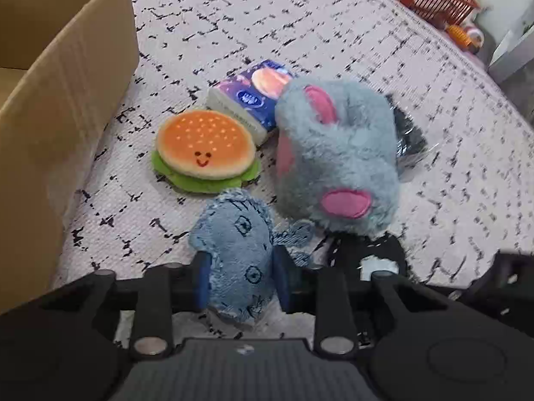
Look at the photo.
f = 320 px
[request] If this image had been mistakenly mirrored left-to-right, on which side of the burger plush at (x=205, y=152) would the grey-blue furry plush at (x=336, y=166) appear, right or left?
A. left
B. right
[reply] A
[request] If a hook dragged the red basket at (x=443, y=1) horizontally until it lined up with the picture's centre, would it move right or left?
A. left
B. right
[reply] A
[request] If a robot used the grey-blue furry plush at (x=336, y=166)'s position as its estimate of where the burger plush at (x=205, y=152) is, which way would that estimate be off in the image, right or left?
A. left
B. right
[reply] B
